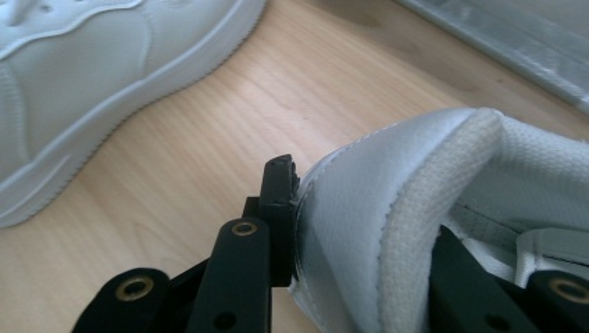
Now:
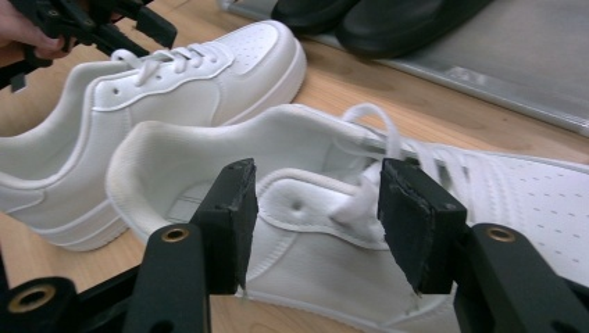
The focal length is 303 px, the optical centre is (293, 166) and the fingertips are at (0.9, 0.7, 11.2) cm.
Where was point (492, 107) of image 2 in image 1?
[489, 63]
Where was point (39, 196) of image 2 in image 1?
out of view
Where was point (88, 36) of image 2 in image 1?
out of view
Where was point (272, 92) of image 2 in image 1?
[226, 22]
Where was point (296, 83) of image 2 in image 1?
[256, 9]
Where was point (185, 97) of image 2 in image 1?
[97, 39]
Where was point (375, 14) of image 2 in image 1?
out of view
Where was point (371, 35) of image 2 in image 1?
out of view
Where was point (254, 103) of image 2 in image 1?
[201, 39]
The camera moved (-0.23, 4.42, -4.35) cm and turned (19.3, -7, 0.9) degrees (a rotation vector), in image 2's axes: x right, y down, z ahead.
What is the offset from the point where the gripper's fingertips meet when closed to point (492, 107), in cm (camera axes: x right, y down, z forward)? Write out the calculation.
Match in image 1: (489, 63)
Lens distortion: small
With the camera's turn undone = (489, 63) rotated by (-19.3, 7, -0.9) degrees = (531, 161)
Disparity in y = 161 - 107 = 54 px
Pixels from centre = 161 - 166 = -5 px
Depth = (focal length * move down - pixels from centre * move ahead) / disparity = (303 * 4.42 - (-5) * (-4.35)) / 54 = (1339.26 - 21.75) / 54 = 1317.51 / 54 = 24.4 cm
Right of the camera ≈ 16.2 cm
Down from the camera ≈ -4.8 cm
From the fingertips = (right, down, depth) - fingertips = (16.2, -4.8, 24.4) - (0.9, 0.7, 11.2) = (15.3, -5.5, 13.2) cm
Between the fingers? no
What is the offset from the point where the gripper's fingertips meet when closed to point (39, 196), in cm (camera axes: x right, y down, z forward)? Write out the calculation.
Match in image 1: out of view, so can't triangulate
Depth ≈ 19.4 cm
Right of the camera ≈ -16.5 cm
Down from the camera ≈ 2.0 cm
From the fingertips = (right, down, depth) - fingertips = (-16.5, 2.0, 19.4) - (0.9, 0.7, 11.2) = (-17.4, 1.3, 8.2) cm
Between the fingers? no
